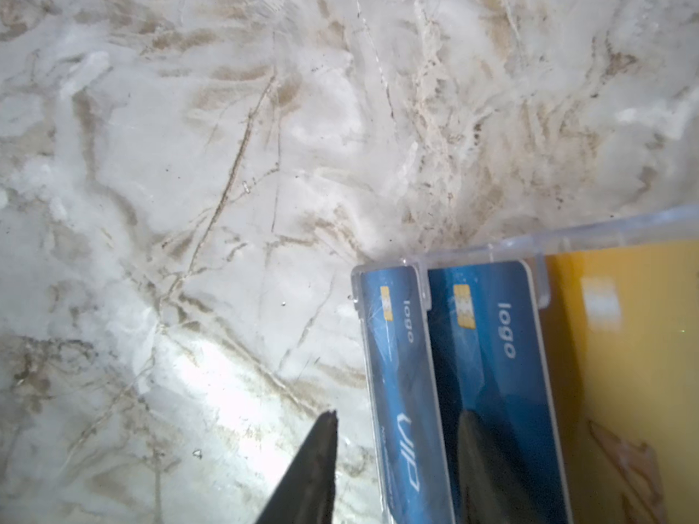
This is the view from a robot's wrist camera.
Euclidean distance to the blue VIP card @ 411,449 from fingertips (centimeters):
2.1
